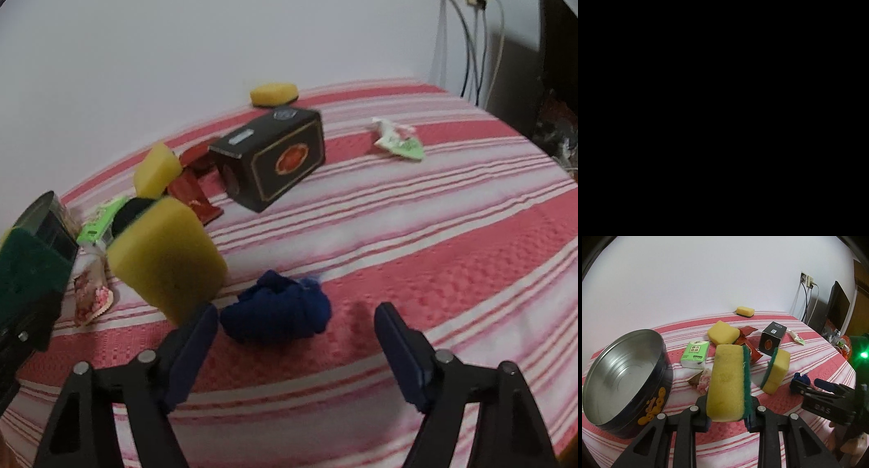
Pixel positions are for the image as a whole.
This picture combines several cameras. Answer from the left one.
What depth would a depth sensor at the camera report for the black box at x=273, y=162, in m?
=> 0.180
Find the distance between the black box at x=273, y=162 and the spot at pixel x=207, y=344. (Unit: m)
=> 0.134
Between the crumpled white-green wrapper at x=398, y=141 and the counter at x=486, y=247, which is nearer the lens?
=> counter
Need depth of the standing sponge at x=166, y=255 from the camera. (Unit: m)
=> 0.114
